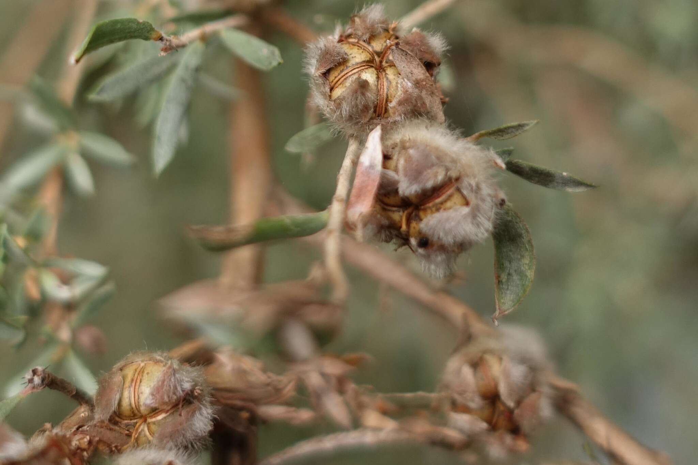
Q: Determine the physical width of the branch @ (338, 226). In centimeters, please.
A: 0.1 cm.
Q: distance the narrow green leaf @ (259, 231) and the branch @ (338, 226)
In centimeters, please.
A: 0.5 cm.
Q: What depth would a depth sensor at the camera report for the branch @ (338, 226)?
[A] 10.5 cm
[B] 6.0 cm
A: B
